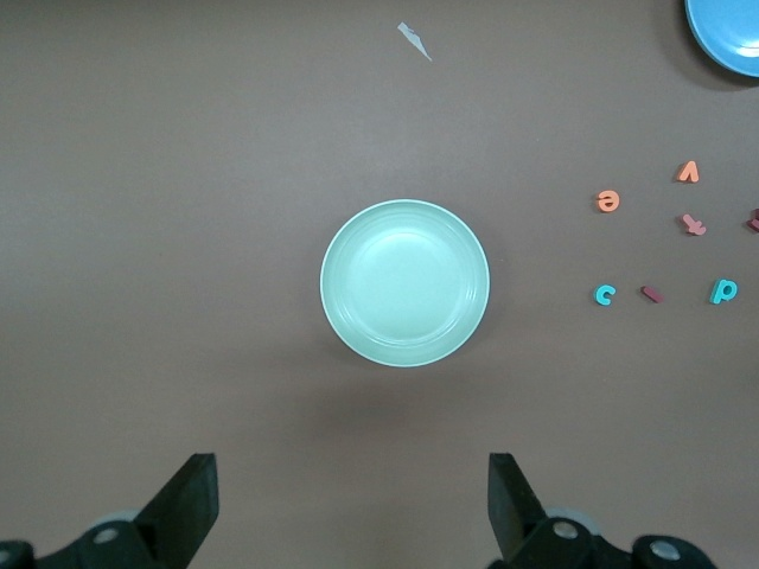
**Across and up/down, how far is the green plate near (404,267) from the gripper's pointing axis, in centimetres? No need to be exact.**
right 4 centimetres and up 5 centimetres

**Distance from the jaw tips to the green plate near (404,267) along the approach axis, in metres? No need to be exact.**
0.40 metres

